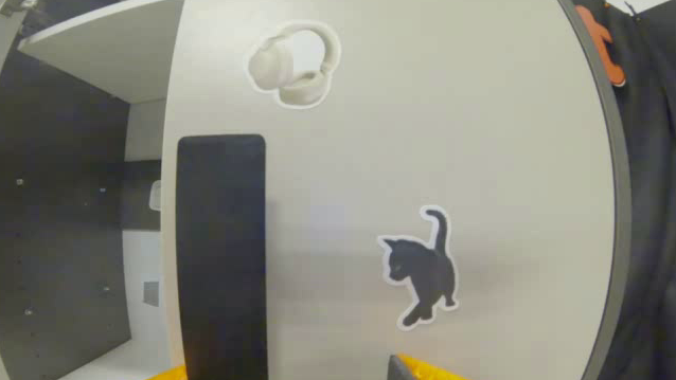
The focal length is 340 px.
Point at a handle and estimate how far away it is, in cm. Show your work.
Position in the image: (221, 288)
Edges: (178, 297), (266, 295)
Span in pixels = √((266 − 178)² + (297 − 295)²) = 88 px
Real span ≈ 3.2 cm
Depth = focal length × real span / span in pixels = 340 × 3.2 / 88 = 12.4 cm
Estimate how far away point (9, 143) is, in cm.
25.0
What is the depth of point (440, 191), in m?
0.143
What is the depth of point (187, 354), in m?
0.115
